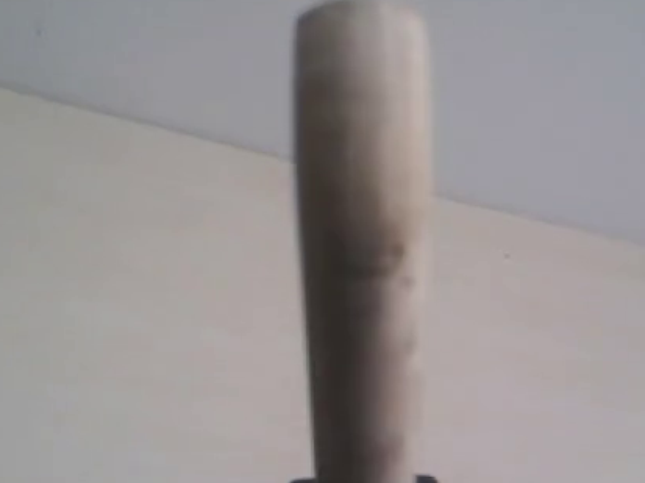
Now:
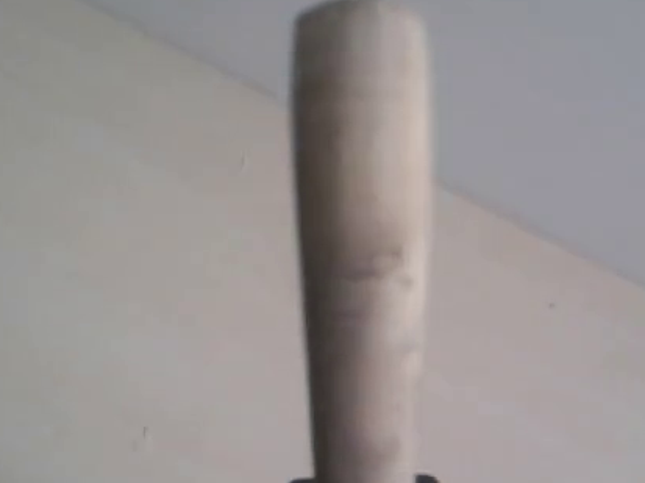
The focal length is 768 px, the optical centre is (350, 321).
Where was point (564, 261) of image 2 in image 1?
hidden
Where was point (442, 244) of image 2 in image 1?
[208, 201]
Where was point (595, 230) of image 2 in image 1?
hidden
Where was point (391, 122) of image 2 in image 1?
moved
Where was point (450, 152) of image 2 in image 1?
[191, 102]
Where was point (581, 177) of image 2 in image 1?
hidden
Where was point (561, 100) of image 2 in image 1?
[285, 8]
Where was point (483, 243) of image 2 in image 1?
[255, 191]
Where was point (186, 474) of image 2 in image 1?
out of view
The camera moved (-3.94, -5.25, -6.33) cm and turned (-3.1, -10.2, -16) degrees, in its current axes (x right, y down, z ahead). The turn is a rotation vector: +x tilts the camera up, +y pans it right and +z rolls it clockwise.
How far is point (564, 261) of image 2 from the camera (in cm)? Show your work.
Same point in image 1: hidden, so can't triangulate
Estimated depth ≈ 54.8 cm
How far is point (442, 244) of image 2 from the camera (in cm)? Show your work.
Same point in image 1: (208, 201)
Lens distortion: small
With the camera's turn undone = (208, 201) rotated by (3.1, 10.2, 16) degrees = (388, 145)
Parallax in y = 145 − 244 = -99 px
Pixels from centre = 145 − 321 = -176 px
Depth = (focal length × move down − pixels from centre × move ahead) / parallax = (768 × (-5.25) − (-176) × (-6.33)) / (-99) = (-4032 − 1114.08) / (-99) = -5146.08 / (-99) = 52.0 cm
